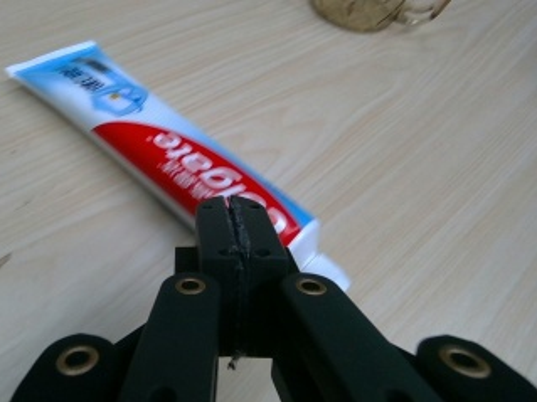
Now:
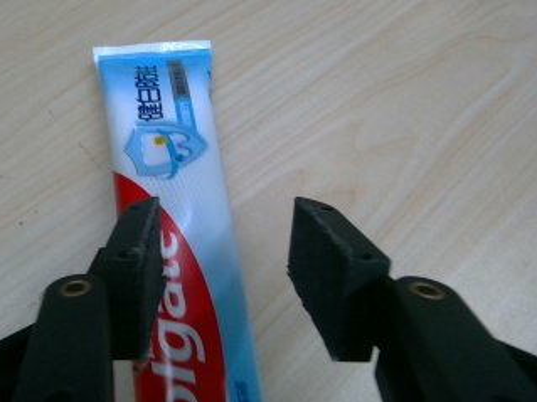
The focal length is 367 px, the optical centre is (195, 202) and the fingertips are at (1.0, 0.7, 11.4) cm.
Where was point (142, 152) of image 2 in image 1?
[108, 105]
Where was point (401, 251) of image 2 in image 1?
[312, 191]
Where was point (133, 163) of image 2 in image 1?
[107, 112]
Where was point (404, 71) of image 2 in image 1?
[319, 80]
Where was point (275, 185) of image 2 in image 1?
[221, 141]
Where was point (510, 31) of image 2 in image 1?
[394, 63]
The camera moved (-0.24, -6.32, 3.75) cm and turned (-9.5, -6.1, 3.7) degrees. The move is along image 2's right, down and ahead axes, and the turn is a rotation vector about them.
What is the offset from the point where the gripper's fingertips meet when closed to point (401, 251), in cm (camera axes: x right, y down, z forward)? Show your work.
Match in image 1: (312, 191)
Lens distortion: small
With the camera's turn undone = (312, 191) rotated by (9.5, 6.1, -3.7) degrees = (357, 118)
Shift in y = 118 − 251 = -133 px
Pixels from centre = 118 − 202 = -84 px
Depth = (focal length × move down − pixels from centre × move ahead) / shift = (367 × (-6.32) − (-84) × 3.75) / (-133) = (-2319.44 − (-315)) / (-133) = -2004.44 / (-133) = 15.1 cm
Right of the camera = (x − centre x) × depth / focal length = (401 − 195) × 15.1 / 367 = 8.5 cm
Down from the camera = (y − centre y) × depth / focal length = (251 − 202) × 15.1 / 367 = 2.0 cm
From the fingertips = (right, down, depth) − fingertips = (8.5, 2.0, 15.1) − (1.0, 0.7, 11.4) = (7.5, 1.3, 3.7) cm
Would closing now pinch that exact spot? no
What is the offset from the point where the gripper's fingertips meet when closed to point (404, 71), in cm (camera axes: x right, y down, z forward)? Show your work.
Match in image 1: (319, 80)
Lens distortion: small
With the camera's turn undone = (319, 80) rotated by (9.5, 6.1, -3.7) degrees = (365, -10)
Shift in y = -10 − 71 = -81 px
Pixels from centre = -10 − 202 = -212 px
Depth = (focal length × move down − pixels from centre × move ahead) / shift = (367 × (-6.32) − (-212) × 3.75) / (-81) = (-2319.44 − (-795)) / (-81) = -1524.44 / (-81) = 18.8 cm
Right of the camera = (x − centre x) × depth / focal length = (404 − 195) × 18.8 / 367 = 10.7 cm
Down from the camera = (y − centre y) × depth / focal length = (71 − 202) × 18.8 / 367 = -6.7 cm
From the fingertips = (right, down, depth) − fingertips = (10.7, -6.7, 18.8) − (1.0, 0.7, 11.4) = (9.7, -7.4, 7.4) cm
Would closing now pinch that exact spot? no
